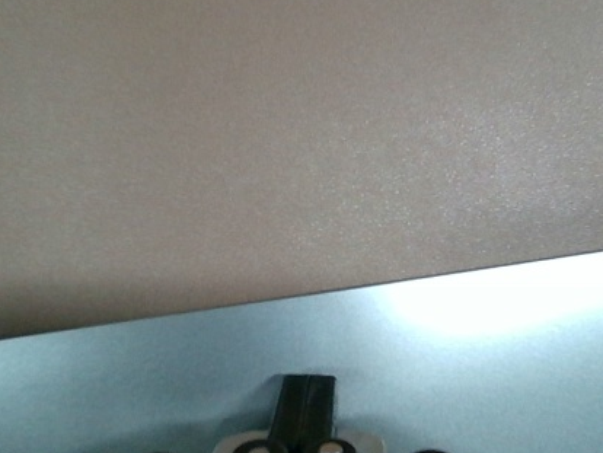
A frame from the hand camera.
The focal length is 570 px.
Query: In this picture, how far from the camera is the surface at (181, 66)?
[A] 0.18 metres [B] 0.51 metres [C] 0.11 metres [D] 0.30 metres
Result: A
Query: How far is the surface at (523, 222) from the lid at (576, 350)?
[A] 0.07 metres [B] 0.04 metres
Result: B
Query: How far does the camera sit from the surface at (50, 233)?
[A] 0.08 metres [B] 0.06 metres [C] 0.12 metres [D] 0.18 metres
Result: D
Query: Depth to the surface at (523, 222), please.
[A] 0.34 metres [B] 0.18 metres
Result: B
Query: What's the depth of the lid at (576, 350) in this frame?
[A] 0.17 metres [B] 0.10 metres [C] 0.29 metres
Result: A
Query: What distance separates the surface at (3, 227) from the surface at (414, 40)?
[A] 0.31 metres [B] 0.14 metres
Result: B
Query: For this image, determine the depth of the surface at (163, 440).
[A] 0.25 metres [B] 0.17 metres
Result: B
